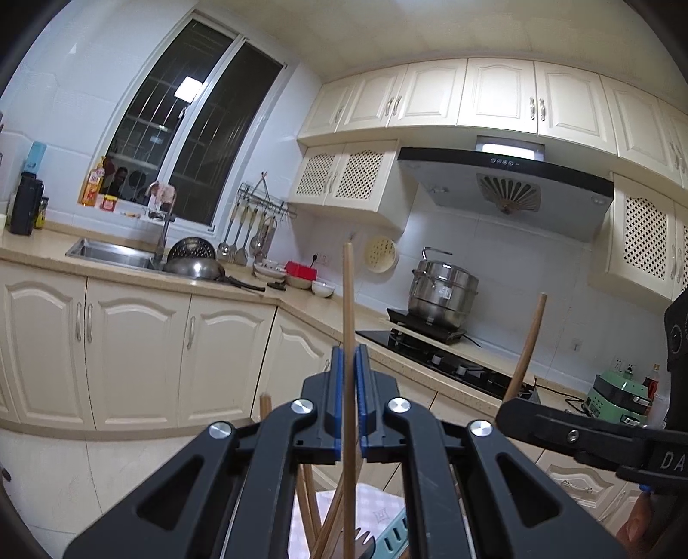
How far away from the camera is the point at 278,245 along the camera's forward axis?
1787 millimetres

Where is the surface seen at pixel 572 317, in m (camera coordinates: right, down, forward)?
(1.059, 0.138, 0.903)

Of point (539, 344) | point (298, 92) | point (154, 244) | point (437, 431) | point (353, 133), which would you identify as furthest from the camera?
point (298, 92)

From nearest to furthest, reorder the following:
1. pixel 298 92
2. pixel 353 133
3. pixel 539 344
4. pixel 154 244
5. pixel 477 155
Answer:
pixel 477 155
pixel 539 344
pixel 154 244
pixel 353 133
pixel 298 92

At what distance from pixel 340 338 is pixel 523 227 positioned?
1.054 meters

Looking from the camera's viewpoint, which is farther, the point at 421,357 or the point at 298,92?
the point at 298,92

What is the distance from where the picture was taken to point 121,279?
0.640m

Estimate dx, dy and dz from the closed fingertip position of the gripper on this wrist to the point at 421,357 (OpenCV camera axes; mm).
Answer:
(269, 214, 773)

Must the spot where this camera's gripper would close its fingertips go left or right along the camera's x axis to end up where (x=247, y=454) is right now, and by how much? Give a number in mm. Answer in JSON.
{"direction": "left", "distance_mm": 29}

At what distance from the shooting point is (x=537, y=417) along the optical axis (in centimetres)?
7.8

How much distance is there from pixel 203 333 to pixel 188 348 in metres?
0.092

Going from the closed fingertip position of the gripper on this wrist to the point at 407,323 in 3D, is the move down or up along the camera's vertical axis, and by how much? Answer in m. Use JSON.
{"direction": "down", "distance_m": 0.100}

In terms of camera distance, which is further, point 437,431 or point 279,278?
point 279,278

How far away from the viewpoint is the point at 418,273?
1.028 meters

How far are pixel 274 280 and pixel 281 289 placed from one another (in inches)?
5.48

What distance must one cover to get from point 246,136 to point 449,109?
1.208 metres

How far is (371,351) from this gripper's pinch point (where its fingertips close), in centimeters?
77.5

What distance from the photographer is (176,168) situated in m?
1.164

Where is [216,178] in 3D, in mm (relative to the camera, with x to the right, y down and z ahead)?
(-794, -665, 1379)

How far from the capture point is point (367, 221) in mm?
1558

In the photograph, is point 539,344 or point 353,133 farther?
point 353,133

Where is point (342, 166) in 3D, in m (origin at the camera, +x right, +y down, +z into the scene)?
(-0.027, -0.714, 1.449)

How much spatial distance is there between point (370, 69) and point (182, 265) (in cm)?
160.8

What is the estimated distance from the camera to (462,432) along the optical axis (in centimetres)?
6.9

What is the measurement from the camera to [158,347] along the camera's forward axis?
2.627 ft

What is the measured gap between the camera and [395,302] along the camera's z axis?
4.880 feet

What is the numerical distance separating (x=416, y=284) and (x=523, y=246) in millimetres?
631
